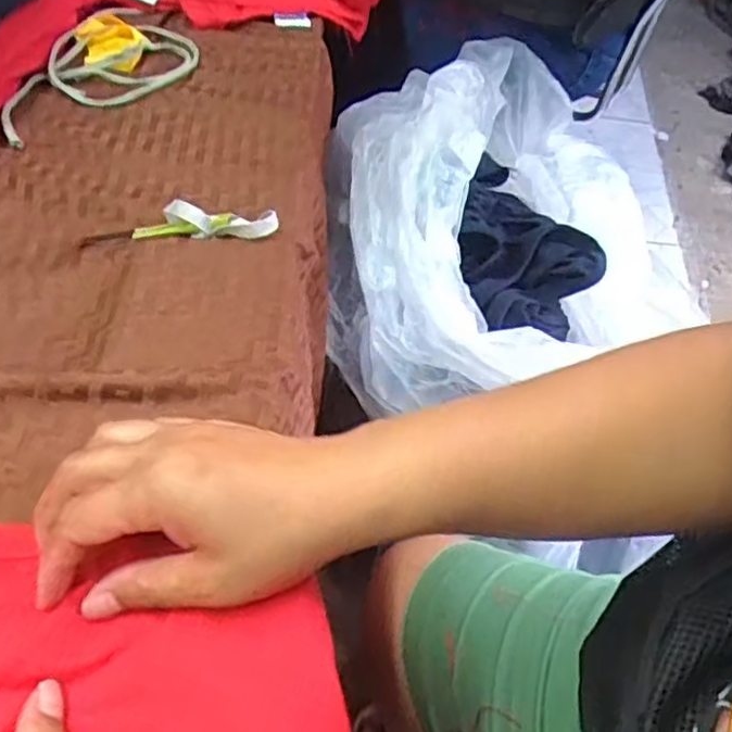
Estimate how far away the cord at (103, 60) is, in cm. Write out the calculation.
Edge pixels: (1, 130), (192, 40)
True span ~ 17.5 cm
Span in pixels = sqrt((192 - 1)**2 + (130 - 40)**2) = 211 px
Focal length ~ 730 px
Distance from the camera = focal length * true span / span in pixels = 730 * 17.5 / 211 = 60.5 cm
